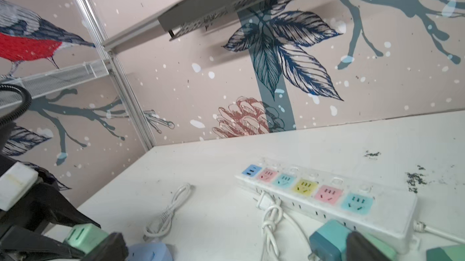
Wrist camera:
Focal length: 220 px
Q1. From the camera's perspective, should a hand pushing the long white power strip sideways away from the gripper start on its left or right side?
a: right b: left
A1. b

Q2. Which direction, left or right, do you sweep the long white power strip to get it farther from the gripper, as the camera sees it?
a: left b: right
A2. b

